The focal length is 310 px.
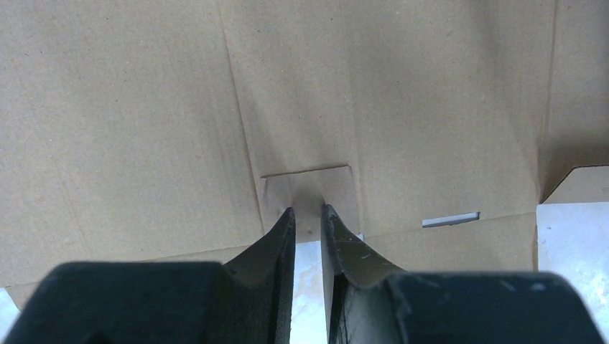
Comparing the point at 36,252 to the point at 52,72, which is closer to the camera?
the point at 52,72

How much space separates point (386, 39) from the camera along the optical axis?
133 mm

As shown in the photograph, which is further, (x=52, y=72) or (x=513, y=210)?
(x=513, y=210)

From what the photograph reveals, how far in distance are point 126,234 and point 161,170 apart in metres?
0.040

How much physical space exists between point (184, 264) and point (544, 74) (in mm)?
170

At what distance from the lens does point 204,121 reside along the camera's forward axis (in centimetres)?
14.0

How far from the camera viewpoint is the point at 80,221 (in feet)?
0.496

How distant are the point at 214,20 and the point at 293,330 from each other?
163mm

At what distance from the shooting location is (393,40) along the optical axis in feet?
0.438

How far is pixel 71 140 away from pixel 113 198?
0.032 meters

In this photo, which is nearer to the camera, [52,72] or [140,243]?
[52,72]

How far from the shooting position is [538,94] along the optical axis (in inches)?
5.60

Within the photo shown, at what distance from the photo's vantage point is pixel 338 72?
0.136 metres

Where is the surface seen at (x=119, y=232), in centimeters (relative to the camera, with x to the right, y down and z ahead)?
(-9.5, 3.0, 15.4)

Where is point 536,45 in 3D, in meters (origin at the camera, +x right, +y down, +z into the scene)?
(0.101, -0.056, 0.136)

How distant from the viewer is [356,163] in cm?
14.8

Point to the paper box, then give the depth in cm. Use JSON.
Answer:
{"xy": [143, 129], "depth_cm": 14.0}

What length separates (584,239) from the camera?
0.543 feet
